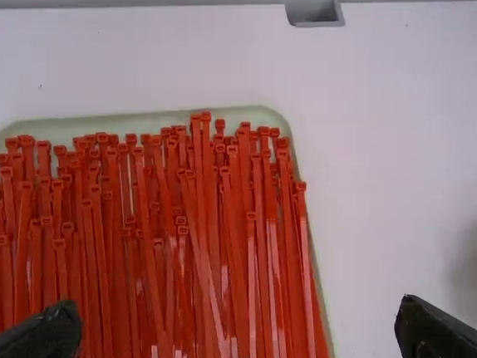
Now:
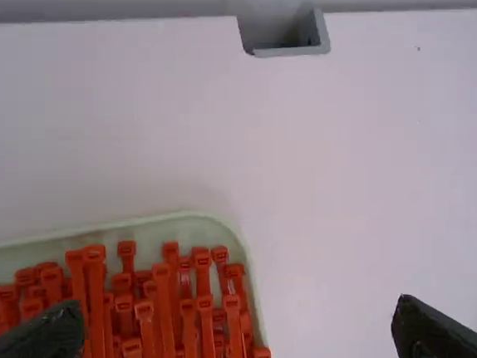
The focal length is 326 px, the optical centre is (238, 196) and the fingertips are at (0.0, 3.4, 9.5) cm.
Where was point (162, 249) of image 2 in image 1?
[240, 125]
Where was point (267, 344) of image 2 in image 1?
[303, 180]
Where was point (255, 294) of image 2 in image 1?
[296, 154]
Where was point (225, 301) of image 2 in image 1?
[278, 153]
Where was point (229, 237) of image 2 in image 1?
[281, 124]
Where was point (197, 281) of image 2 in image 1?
[261, 144]
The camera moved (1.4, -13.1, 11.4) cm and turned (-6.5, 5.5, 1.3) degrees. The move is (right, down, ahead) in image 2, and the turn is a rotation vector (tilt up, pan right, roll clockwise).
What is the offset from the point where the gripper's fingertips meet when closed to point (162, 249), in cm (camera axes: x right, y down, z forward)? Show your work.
Match in image 1: (240, 125)
Lens distortion: small
Without the rotation = (240, 125) rotated by (6.5, -5.5, -1.3) degrees = (206, 85)
Shift in y = 85 - 249 = -164 px
Pixels from centre = 85 - 196 = -111 px
Depth = (focal length * move down - pixels from centre * move ahead) / shift = (326 * (-13.1) - (-111) * 11.4) / (-164) = (-4270.6 - (-1265.4)) / (-164) = -3005.2 / (-164) = 18.3 cm
Right of the camera = (x - centre x) * depth / focal length = (162 - 238) * 18.3 / 326 = -4.3 cm
Down from the camera = (y - centre y) * depth / focal length = (249 - 196) * 18.3 / 326 = 3.0 cm
Offset = (right, down, depth) - fingertips = (-4.3, 3.0, 18.3) - (0.0, 3.4, 9.5) = (-4.3, -0.4, 8.8) cm
Is that point where the fingertips would close? no
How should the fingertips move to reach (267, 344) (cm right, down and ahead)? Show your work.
Match in image 1: (303, 180)
Lens distortion: small
Without the rotation = (303, 180) rotated by (6.5, -5.5, -1.3) degrees = (271, 142)
Shift in y = 142 - 344 = -202 px
Pixels from centre = 142 - 196 = -54 px
Depth = (focal length * move down - pixels from centre * move ahead) / shift = (326 * (-13.1) - (-54) * 11.4) / (-202) = (-4270.6 - (-615.6)) / (-202) = -3655 / (-202) = 18.1 cm
Right of the camera = (x - centre x) * depth / focal length = (267 - 238) * 18.1 / 326 = 1.6 cm
Down from the camera = (y - centre y) * depth / focal length = (344 - 196) * 18.1 / 326 = 8.2 cm
Offset = (right, down, depth) - fingertips = (1.6, 8.2, 18.1) - (0.0, 3.4, 9.5) = (1.6, 4.8, 8.6) cm
Is that point where the fingertips would close? no
